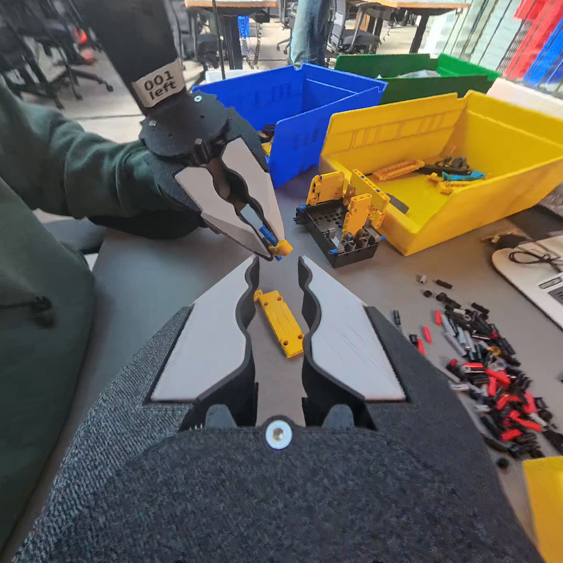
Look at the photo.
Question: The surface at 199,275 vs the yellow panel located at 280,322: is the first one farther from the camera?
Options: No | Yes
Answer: Yes

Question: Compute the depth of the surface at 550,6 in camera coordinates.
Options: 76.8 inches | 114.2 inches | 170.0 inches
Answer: 114.2 inches

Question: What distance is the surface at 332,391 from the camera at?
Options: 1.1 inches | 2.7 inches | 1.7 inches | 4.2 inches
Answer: 2.7 inches

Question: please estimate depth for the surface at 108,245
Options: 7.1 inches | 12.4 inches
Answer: 12.4 inches

